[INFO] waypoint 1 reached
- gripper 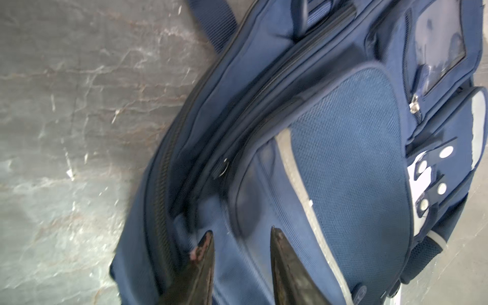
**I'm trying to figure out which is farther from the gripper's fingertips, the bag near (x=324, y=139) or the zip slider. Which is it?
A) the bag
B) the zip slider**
B

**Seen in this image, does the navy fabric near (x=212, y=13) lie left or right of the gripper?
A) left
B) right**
A

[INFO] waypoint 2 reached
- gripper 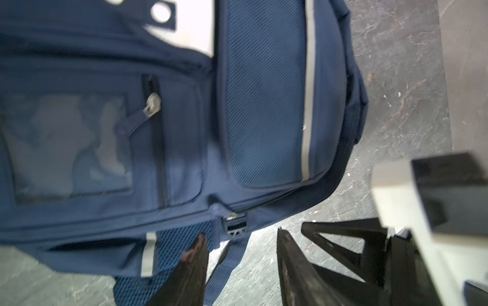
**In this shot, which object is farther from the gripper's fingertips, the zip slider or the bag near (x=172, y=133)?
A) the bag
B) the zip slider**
B

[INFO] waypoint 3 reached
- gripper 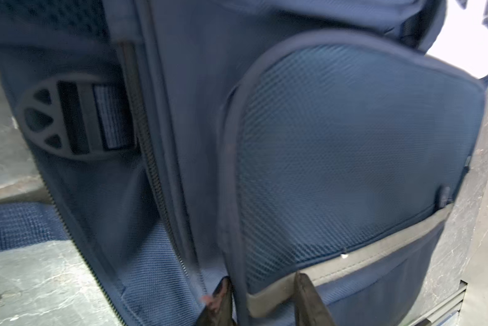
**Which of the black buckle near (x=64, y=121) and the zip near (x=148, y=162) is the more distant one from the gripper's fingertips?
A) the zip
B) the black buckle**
B

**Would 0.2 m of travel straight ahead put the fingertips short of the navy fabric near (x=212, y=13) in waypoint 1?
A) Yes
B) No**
B

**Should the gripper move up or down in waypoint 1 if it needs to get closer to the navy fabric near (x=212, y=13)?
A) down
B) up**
B

